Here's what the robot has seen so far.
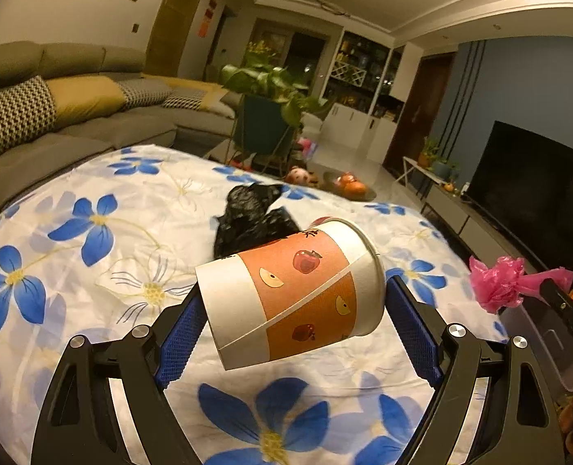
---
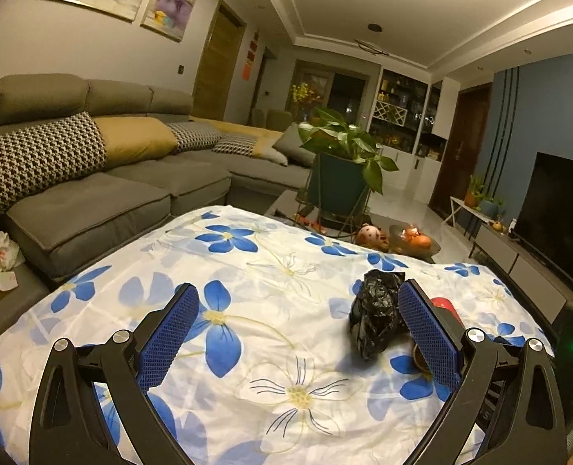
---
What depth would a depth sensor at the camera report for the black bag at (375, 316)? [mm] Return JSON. {"result_mm": 211}
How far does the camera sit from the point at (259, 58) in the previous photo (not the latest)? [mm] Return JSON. {"result_mm": 514}
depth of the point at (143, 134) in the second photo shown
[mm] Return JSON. {"result_mm": 1258}
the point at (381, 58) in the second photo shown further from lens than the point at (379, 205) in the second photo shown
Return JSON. {"result": true}
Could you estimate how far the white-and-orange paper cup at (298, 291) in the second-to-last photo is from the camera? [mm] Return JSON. {"result_mm": 96}
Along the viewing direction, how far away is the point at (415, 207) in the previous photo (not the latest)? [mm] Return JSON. {"result_mm": 2506}
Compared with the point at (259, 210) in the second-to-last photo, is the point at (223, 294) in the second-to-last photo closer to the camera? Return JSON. {"result": true}
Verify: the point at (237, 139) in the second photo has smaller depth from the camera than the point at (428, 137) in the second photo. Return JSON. {"result": true}
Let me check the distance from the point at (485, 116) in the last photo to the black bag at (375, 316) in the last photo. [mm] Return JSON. {"result_mm": 3918}
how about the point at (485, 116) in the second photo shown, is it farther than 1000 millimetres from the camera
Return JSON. {"result": true}
